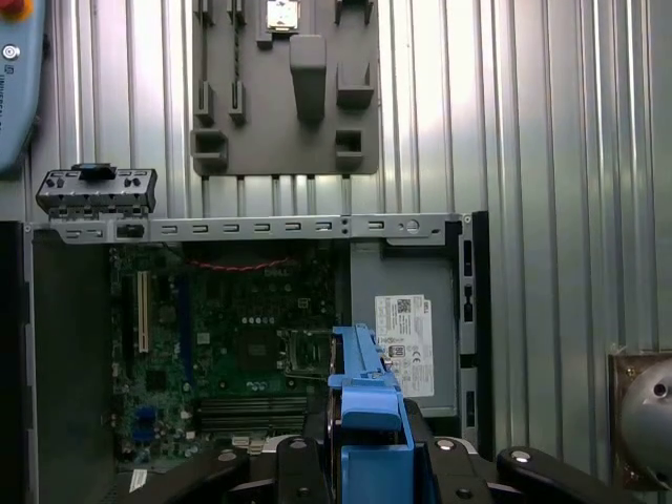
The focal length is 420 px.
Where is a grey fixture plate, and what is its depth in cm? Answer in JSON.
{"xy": [285, 117], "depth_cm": 46.1}
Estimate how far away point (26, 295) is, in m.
0.296
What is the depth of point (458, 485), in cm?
9.1
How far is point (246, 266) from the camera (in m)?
0.303
